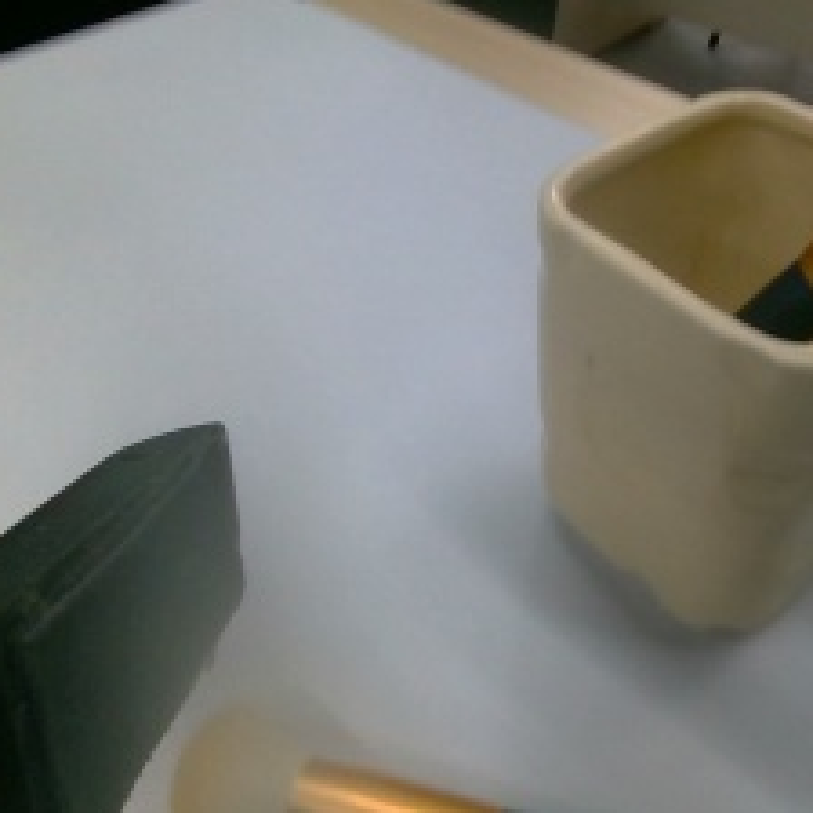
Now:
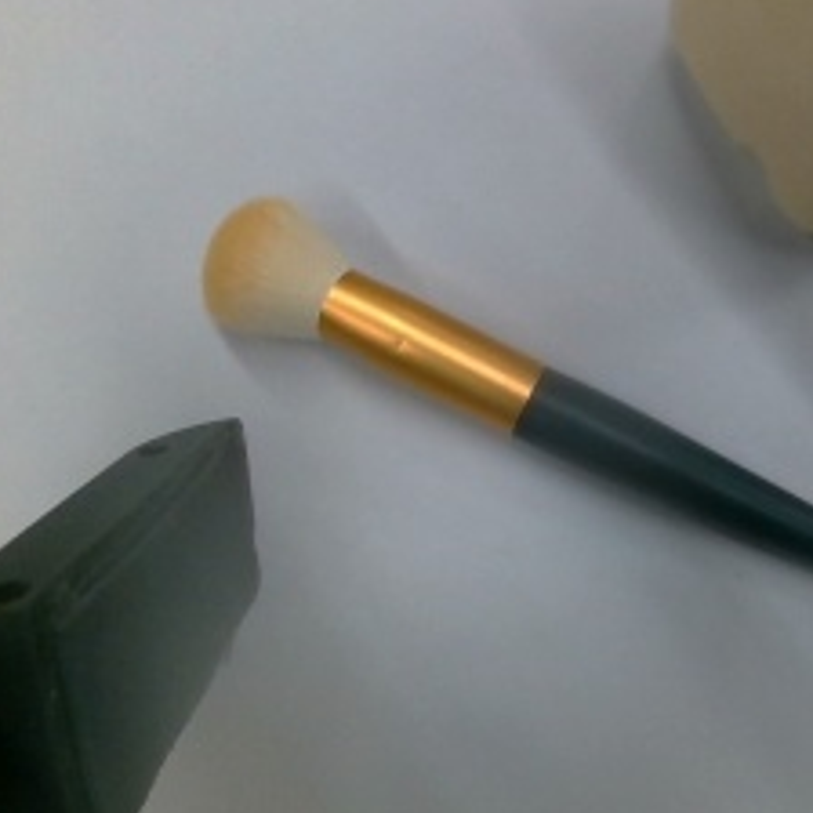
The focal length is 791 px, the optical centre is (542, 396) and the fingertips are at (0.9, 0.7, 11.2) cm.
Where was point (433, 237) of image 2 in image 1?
[382, 710]
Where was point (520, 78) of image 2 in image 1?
[438, 556]
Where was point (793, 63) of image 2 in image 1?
[640, 505]
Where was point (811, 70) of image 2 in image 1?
[654, 507]
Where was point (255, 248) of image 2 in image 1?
[225, 760]
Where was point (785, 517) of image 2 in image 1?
out of view
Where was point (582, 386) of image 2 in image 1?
out of view
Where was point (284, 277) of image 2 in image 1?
[253, 781]
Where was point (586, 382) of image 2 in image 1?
out of view
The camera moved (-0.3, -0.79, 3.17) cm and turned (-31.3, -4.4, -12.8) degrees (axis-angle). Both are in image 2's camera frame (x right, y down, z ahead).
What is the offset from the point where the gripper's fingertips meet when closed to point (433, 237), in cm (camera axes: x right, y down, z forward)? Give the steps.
In image 1: (382, 710)
Lens distortion: small
Corrected for the turn = (382, 710) rotated by (31.3, 4.4, 12.8) degrees = (437, 230)
Parallax in y = 230 - 237 = -7 px, too small to triangulate
Depth ≈ 18.5 cm
Right of the camera = (x - centre x) * depth / focal length = (433 - 542) * 18.5 / 791 = -2.5 cm
Down from the camera = (y - centre y) * depth / focal length = (237 - 396) * 18.5 / 791 = -3.7 cm
Offset = (right, down, depth) - fingertips = (-2.5, -3.7, 18.5) - (0.9, 0.7, 11.2) = (-3.4, -4.4, 7.3) cm
Would closing now pinch that exact spot? no
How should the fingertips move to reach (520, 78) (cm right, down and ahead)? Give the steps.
In image 1: (438, 556)
Lens distortion: small, but there's too little parallax to triangulate reliably
Depth ≈ 19.3 cm
Right of the camera = (x - centre x) * depth / focal length = (520 - 542) * 19.3 / 791 = -0.5 cm
Down from the camera = (y - centre y) * depth / focal length = (78 - 396) * 19.3 / 791 = -7.8 cm
Offset = (right, down, depth) - fingertips = (-0.5, -7.8, 19.3) - (0.9, 0.7, 11.2) = (-1.4, -8.5, 8.1) cm
Would closing now pinch that exact spot? no
